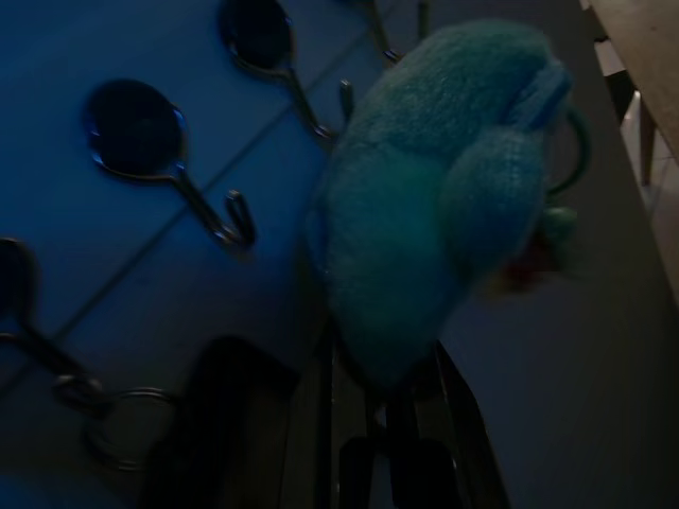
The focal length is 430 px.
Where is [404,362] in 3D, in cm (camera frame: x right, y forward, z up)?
(1.0, 6.8, -1.7)

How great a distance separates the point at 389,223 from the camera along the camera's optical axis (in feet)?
0.23

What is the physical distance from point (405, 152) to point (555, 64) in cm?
3.3

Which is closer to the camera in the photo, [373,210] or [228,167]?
[373,210]

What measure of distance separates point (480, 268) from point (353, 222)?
0.076 feet

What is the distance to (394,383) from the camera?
72 millimetres

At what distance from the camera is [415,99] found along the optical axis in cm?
8.6

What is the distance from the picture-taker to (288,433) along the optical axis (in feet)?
0.22

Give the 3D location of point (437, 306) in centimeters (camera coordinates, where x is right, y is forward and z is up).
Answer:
(1.5, 6.7, -0.8)

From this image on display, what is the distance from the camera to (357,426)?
65 millimetres

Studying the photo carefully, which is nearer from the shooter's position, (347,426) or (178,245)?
(347,426)

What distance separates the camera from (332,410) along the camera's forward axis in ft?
0.22

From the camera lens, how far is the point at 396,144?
7.8 cm

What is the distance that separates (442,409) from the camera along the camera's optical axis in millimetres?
72

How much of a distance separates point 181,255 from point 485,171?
0.07m

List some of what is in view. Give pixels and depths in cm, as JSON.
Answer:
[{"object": "plush", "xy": [435, 203], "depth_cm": 7.0}]
